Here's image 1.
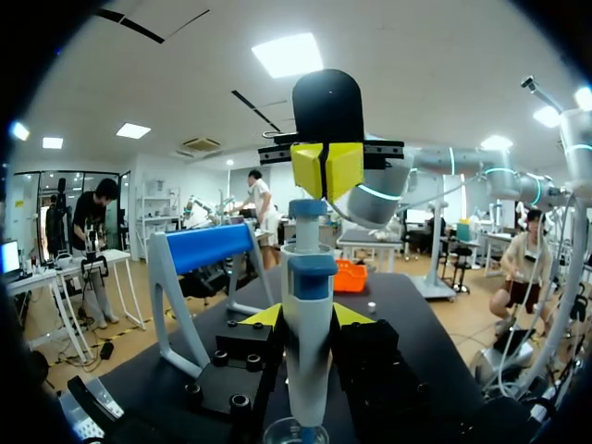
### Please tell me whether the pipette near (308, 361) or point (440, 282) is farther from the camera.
Point (440, 282)

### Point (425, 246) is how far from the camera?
4.45 m

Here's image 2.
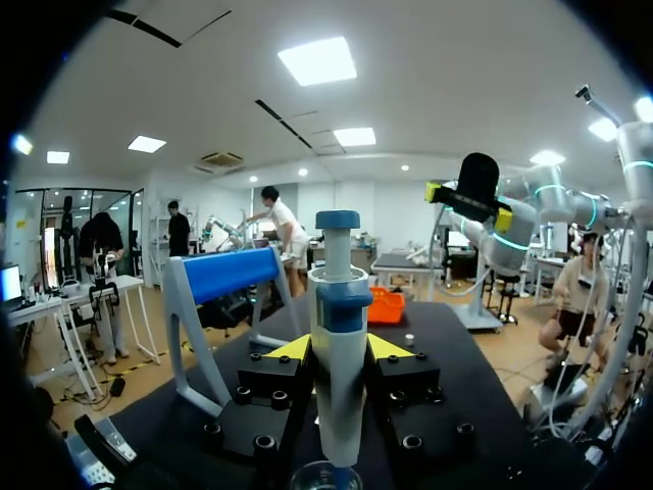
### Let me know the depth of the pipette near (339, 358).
0.10 m

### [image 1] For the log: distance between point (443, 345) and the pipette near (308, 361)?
0.44 m

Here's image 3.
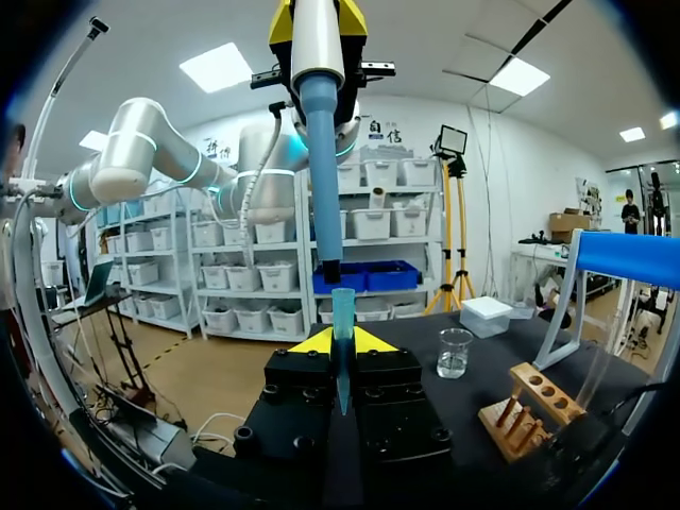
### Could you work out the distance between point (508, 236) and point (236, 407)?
3.20 m

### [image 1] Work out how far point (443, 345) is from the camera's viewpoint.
0.32 m

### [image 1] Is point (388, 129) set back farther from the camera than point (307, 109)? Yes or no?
Yes

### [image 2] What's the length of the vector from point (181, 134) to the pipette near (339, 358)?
3.62 m

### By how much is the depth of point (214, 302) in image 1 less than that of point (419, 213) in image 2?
3.15 m

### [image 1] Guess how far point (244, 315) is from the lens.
0.52 m

